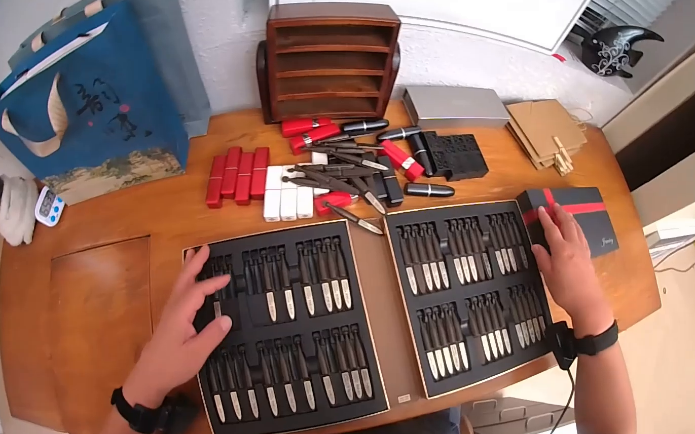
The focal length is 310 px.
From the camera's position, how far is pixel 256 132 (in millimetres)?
469

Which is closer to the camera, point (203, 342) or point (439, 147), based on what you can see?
point (203, 342)

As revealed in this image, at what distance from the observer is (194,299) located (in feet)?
0.997

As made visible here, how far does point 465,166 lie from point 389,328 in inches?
10.78

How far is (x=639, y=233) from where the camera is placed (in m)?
0.494

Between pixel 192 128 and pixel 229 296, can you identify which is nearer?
pixel 229 296

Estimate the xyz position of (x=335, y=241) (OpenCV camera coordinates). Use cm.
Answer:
(-1.6, 3.1, 39.3)

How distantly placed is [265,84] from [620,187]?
2.563 feet

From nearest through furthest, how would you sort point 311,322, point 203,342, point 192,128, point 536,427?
1. point 203,342
2. point 311,322
3. point 192,128
4. point 536,427

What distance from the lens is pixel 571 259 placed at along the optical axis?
1.081ft

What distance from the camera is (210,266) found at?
1.216 ft

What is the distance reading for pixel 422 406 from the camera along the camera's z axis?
0.336 meters

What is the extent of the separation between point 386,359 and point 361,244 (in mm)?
149

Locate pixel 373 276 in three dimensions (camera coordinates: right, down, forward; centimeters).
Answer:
(3.2, 7.5, 38.6)

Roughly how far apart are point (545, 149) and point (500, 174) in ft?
0.420

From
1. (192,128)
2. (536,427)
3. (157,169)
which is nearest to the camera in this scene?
(157,169)

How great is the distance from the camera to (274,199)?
408mm

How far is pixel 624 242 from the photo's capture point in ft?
1.557

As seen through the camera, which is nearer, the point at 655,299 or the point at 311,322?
the point at 311,322

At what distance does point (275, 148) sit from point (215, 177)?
0.100m

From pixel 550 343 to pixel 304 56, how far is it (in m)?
0.519

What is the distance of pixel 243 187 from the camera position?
0.412 meters

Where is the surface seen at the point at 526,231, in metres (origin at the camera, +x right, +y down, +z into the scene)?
(0.274, 0.017, 0.425)
